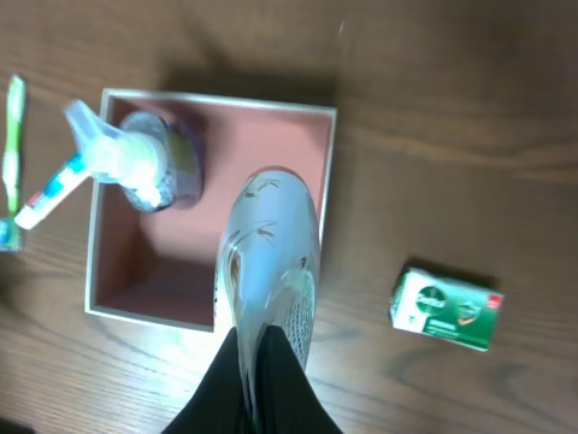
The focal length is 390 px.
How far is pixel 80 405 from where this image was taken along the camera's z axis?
423mm

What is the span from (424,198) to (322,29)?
0.637ft

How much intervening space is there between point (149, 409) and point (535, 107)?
499 mm

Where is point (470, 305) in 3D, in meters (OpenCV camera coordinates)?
(0.164, 0.080, 0.371)

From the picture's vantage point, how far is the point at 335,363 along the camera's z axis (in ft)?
1.34

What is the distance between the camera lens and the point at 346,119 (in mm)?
393

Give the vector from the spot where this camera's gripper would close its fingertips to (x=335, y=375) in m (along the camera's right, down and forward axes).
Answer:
(0.056, 0.129, 0.315)

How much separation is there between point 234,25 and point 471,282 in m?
0.35

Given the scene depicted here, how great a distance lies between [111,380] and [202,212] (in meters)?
0.22

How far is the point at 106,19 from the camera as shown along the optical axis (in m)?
0.40

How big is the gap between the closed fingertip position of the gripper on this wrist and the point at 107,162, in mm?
198

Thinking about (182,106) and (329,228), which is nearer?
(182,106)

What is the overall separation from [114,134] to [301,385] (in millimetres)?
234

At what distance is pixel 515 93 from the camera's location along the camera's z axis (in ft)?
1.27

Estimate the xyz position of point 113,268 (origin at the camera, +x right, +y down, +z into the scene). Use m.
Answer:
(-0.169, 0.049, 0.363)

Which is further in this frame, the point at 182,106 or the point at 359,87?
the point at 359,87

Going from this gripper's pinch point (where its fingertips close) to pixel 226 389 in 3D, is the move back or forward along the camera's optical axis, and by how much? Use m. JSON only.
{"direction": "back", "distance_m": 0.032}

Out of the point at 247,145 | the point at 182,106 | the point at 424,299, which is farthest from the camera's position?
the point at 247,145

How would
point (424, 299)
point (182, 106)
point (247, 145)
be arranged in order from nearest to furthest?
1. point (182, 106)
2. point (424, 299)
3. point (247, 145)

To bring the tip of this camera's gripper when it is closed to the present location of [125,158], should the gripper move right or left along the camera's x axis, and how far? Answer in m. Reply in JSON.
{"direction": "left", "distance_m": 0.102}

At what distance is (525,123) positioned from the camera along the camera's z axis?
38.7 centimetres

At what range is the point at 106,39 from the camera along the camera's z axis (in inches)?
15.61

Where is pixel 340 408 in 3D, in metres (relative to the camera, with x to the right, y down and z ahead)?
(0.052, 0.198, 0.412)

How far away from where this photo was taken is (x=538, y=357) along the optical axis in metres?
0.40

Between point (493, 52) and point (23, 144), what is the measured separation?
0.49 meters

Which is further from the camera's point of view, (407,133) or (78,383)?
(78,383)

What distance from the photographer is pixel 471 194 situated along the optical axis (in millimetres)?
393
